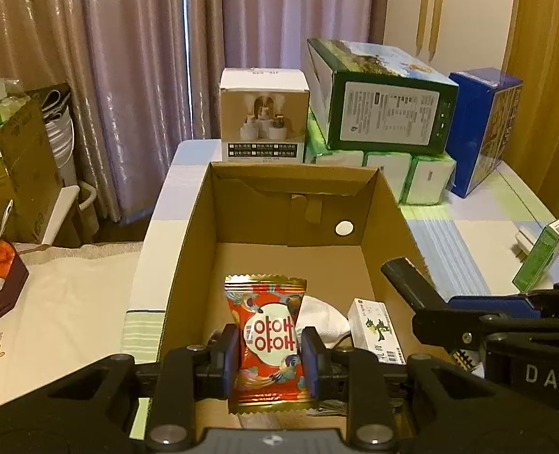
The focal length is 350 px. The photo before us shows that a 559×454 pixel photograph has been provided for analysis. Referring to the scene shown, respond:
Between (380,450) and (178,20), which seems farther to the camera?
(178,20)

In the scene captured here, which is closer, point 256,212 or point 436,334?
point 436,334

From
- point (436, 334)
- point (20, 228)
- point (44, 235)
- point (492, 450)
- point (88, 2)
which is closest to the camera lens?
point (492, 450)

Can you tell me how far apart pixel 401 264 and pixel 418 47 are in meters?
1.128

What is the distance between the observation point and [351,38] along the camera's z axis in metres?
1.363

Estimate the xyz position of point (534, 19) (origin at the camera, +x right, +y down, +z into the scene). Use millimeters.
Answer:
(615, -515, 572)

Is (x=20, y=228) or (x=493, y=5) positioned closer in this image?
(x=493, y=5)

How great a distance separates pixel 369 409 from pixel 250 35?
1.497m

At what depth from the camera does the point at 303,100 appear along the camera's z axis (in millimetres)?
506

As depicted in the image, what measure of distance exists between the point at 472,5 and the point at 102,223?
5.909 feet

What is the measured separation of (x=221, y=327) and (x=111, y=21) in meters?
1.400

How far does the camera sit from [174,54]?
51.60 inches

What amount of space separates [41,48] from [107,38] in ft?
1.182

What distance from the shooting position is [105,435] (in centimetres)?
5.2

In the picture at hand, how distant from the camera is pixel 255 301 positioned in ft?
0.532

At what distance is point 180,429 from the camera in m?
0.060

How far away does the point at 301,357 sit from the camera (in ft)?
0.471

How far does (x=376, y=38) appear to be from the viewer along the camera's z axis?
53.03 inches

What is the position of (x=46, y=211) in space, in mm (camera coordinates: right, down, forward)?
(-804, -64, 1030)

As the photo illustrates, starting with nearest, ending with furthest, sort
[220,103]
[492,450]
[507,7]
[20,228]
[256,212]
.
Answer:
[492,450] → [256,212] → [220,103] → [507,7] → [20,228]

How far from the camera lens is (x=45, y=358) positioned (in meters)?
0.592

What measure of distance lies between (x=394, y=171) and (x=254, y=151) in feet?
0.747

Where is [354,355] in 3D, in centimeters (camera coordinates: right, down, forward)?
(2.3, 3.9, 10.1)
